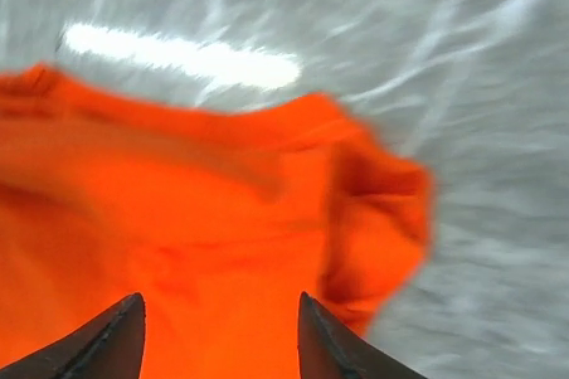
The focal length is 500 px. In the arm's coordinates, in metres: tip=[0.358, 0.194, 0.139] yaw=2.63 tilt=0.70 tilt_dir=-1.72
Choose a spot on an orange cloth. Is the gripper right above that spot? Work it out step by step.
Orange cloth: pixel (219, 215)
Going straight down, the gripper lands at: (280, 244)
Gap right in the picture ~ -0.022 m
Gap up in the picture ~ 0.015 m
Picture right, in the arm's axes = (cos(yaw), sin(yaw)) = (cos(2.63), sin(2.63)) = (-0.872, 0.490)
Picture up, in the arm's axes = (-sin(yaw), cos(yaw)) = (-0.490, -0.872)
Move = gap right * picture right + gap up * picture up = -0.022 * (-0.872, 0.490) + 0.015 * (-0.490, -0.872) = (0.012, -0.024) m
New position = tip + move = (0.358, 0.194) + (0.012, -0.024) = (0.370, 0.170) m
Distance to move = sqrt(0.012**2 + (-0.024)**2) = 0.027 m
Lined up (within 0.02 m)? 0.027 >= 0.02, so no
